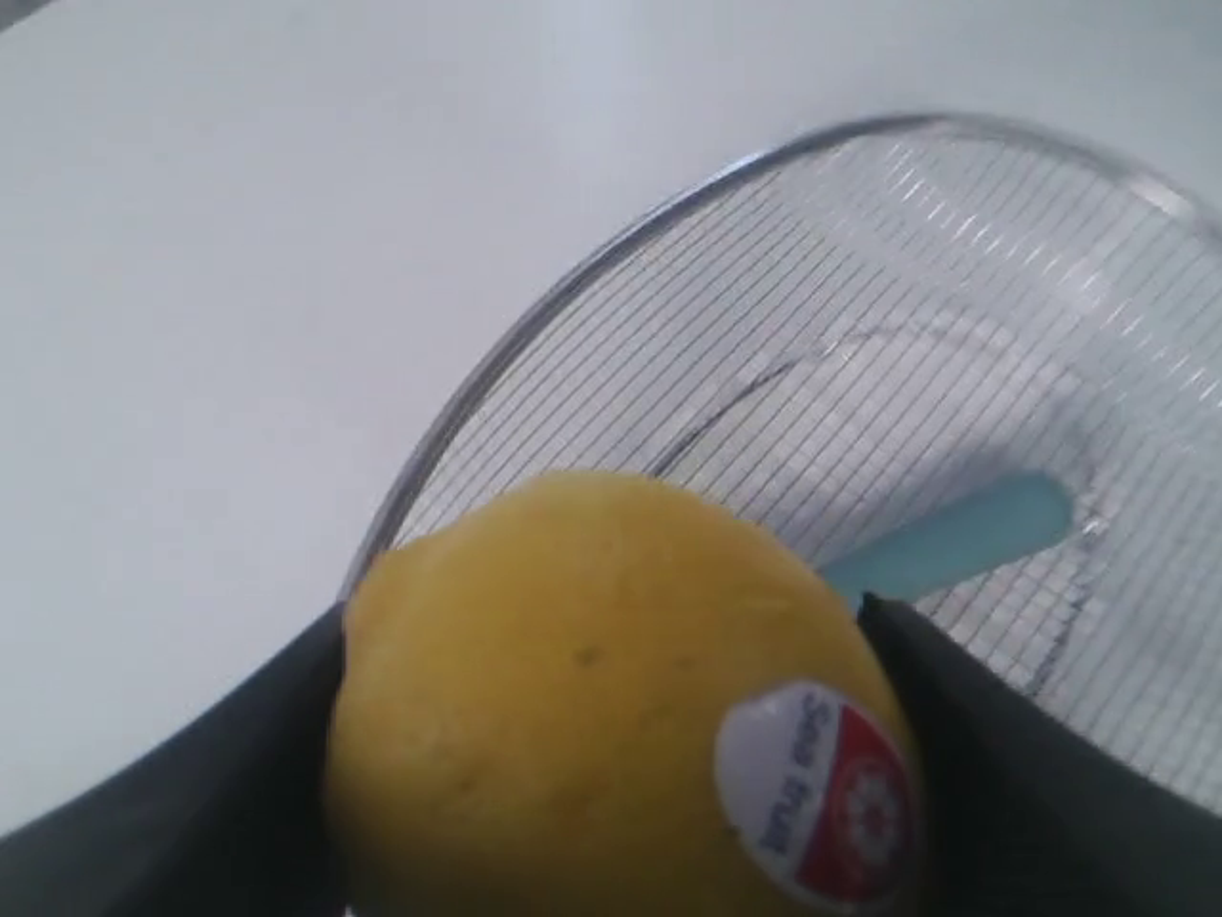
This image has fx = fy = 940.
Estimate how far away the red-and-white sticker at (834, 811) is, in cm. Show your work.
Actual span ≈ 2.1 cm
Edges: (732, 709), (902, 879)
Apparent span = sqrt((902 - 732)^2 + (879 - 709)^2) = 240 px
Depth = focal length * actual span / apparent span = 940 * 2.1 / 240 = 8.2 cm
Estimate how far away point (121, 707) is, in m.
0.282
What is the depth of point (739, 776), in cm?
7.7
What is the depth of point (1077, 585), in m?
0.284
